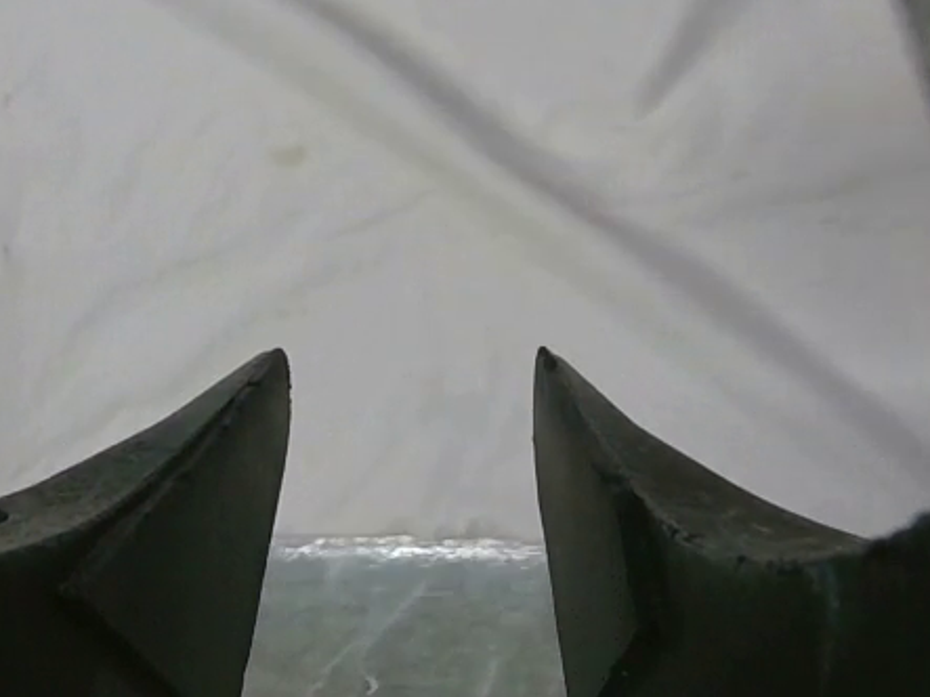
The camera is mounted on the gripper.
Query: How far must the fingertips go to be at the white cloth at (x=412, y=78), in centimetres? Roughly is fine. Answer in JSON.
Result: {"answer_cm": 22}
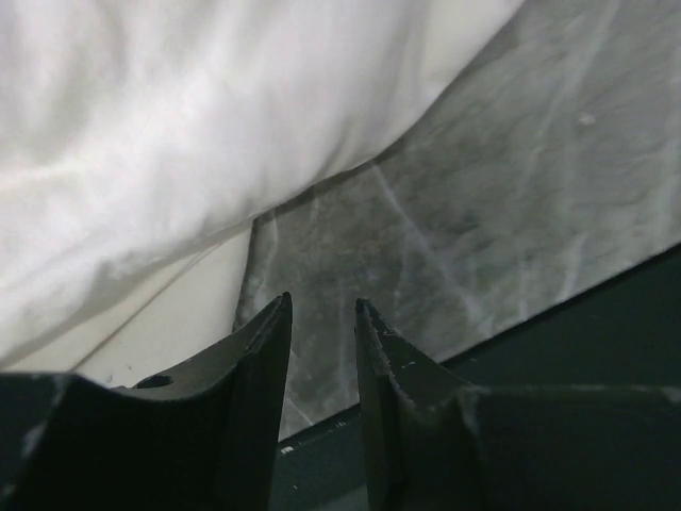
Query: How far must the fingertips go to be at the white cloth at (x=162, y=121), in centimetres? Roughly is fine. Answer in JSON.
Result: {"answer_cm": 8}
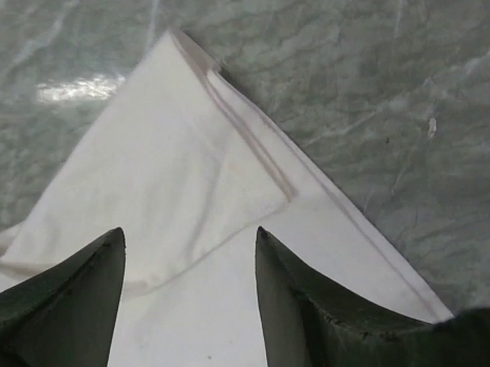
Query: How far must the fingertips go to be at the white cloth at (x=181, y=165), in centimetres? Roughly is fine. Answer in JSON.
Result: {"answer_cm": 9}
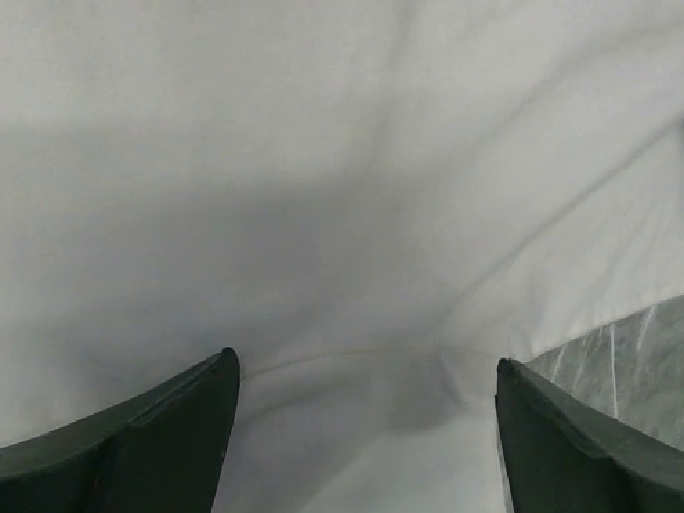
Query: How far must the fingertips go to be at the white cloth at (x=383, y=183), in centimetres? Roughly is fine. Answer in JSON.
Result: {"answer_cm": 6}
